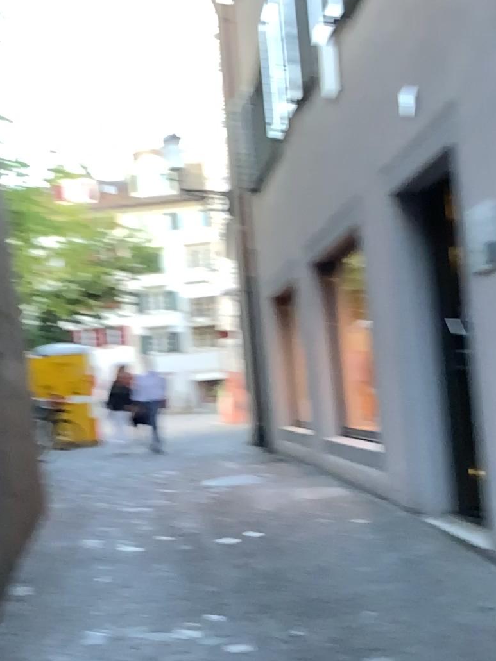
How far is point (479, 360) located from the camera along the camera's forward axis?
166 inches

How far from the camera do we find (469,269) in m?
4.22

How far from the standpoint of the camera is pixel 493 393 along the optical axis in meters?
4.13

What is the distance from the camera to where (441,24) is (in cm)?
453

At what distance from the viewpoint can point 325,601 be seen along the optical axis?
15.3 feet

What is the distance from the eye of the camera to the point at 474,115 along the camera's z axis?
4.28 m
